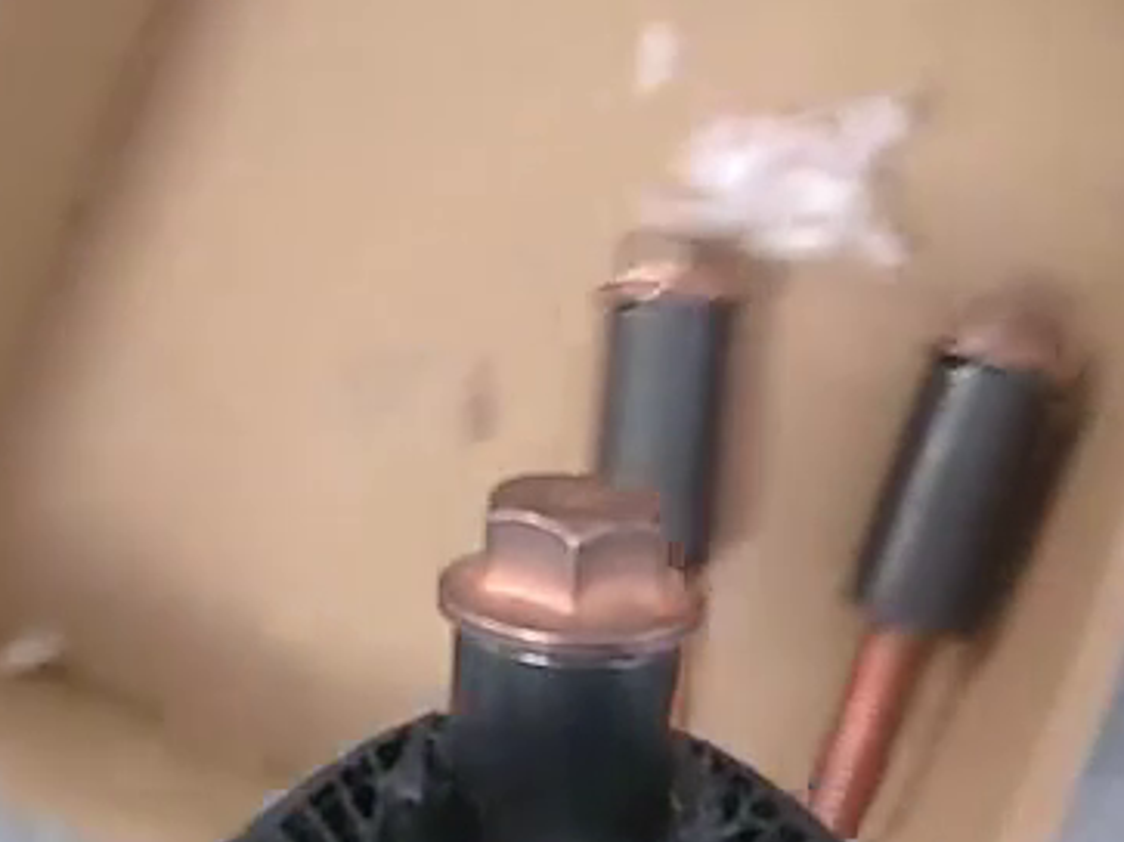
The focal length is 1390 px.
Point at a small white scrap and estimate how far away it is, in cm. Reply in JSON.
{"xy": [772, 184], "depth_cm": 20.4}
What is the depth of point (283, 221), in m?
0.208
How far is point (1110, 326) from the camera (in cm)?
19.7
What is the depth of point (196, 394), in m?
0.208
